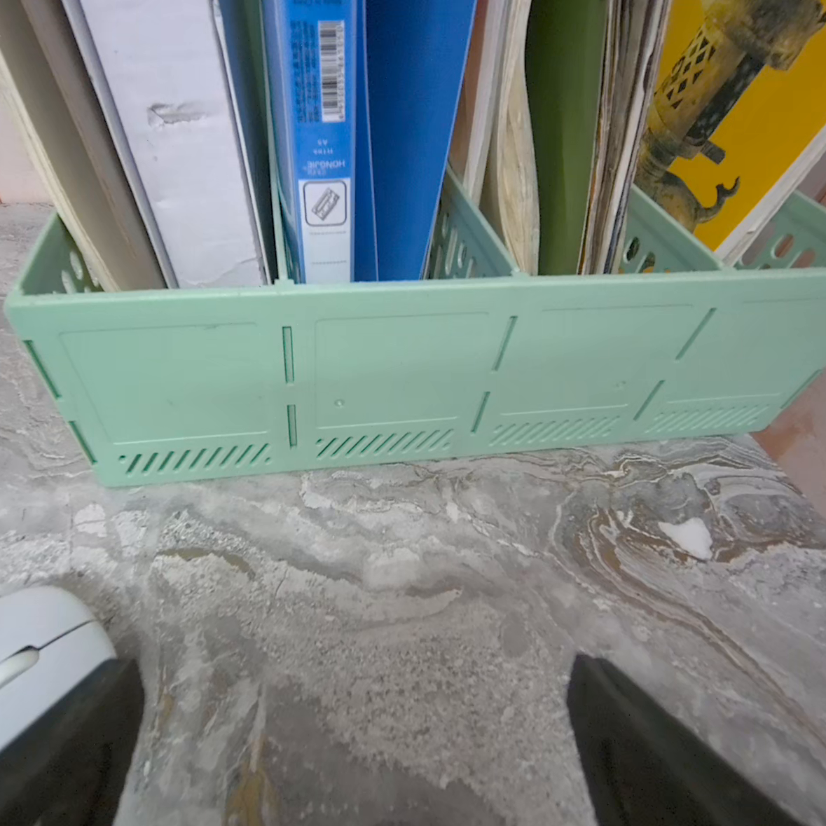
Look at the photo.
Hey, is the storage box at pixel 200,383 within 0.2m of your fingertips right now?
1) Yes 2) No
1
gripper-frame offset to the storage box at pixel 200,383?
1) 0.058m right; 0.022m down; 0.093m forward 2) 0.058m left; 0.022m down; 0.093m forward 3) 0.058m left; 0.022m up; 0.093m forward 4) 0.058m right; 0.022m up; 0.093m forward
3
